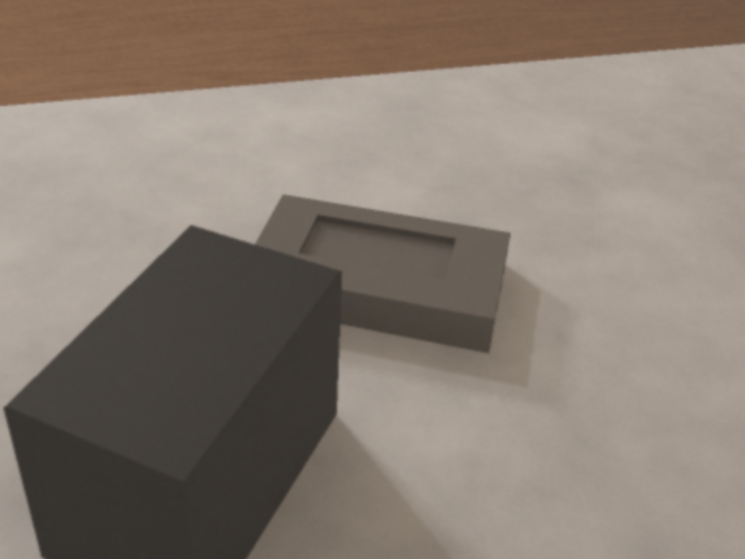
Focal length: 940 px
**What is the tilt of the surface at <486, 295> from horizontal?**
~0°

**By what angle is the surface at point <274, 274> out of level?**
~0°

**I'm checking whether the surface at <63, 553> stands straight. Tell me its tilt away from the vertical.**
~0°

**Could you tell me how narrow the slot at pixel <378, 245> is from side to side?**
~0.032 m

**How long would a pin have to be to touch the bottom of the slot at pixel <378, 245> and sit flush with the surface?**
~0.004 m

